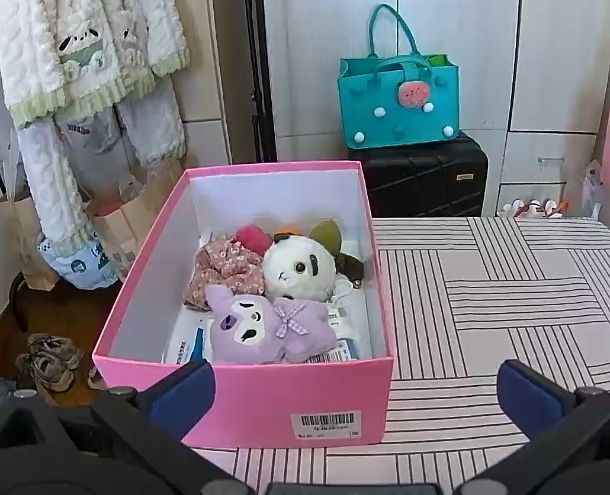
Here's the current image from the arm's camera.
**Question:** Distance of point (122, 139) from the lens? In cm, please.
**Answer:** 139.2 cm or so.

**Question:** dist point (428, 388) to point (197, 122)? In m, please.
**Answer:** Straight line: 1.198 m.

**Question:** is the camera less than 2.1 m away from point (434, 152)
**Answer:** Yes

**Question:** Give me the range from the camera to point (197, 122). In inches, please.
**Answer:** Its depth is about 52.8 in.

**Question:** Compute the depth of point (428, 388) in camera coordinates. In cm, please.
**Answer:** About 36.2 cm from the camera.

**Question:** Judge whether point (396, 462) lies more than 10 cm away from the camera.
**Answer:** Yes

